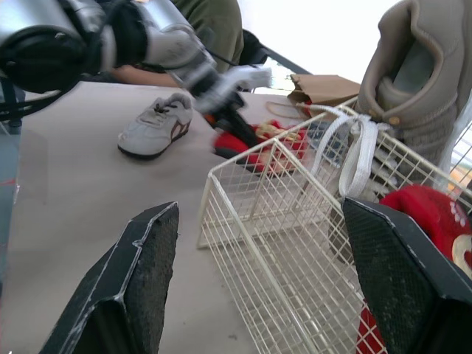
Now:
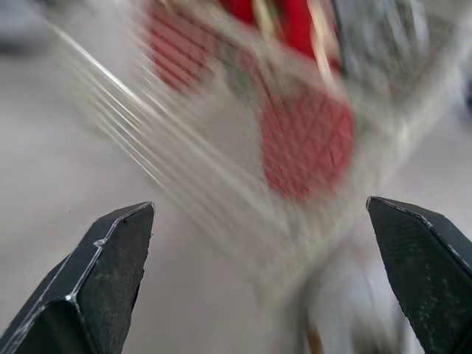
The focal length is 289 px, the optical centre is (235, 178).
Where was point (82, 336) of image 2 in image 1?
on the gripper
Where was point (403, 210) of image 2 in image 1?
on the gripper
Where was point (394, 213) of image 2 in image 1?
on the gripper
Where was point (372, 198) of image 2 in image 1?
on the gripper
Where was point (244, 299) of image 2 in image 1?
out of view
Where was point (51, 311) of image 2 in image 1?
on the gripper
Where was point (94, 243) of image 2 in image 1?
on the gripper
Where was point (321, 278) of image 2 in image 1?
out of view
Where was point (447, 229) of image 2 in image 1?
on the gripper
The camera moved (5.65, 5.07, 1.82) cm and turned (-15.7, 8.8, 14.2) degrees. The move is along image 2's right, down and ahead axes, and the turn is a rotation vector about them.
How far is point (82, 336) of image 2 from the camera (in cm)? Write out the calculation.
Same point in image 1: it moves with the camera, so can't triangulate
Depth ≈ 5.8 cm
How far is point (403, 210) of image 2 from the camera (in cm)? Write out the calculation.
Same point in image 1: it moves with the camera, so can't triangulate
Depth ≈ 8.0 cm
